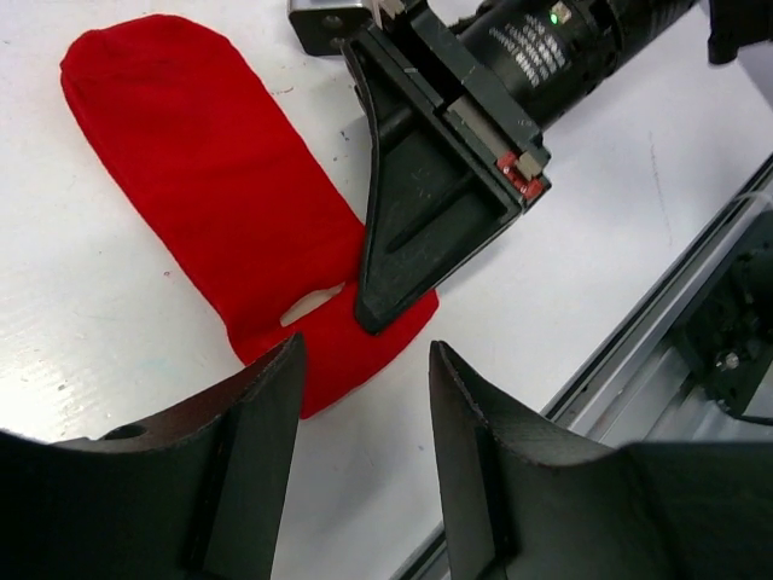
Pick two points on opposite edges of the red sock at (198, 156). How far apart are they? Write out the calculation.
Actual size ≈ 18.7 cm
Edges: (96, 30), (375, 372)
Apparent size = √((375 − 96)² + (372 − 30)²) = 441 px
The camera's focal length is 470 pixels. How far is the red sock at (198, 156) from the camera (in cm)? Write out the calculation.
Distance = focal length × actual size / apparent size = 470 × 18.7 / 441 = 19.9 cm
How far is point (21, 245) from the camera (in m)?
0.18
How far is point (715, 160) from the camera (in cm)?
40.4
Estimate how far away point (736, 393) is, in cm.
30.7
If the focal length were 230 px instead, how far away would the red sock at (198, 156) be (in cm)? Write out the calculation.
Distance = focal length × actual size / apparent size = 230 × 18.7 / 441 = 9.8 cm
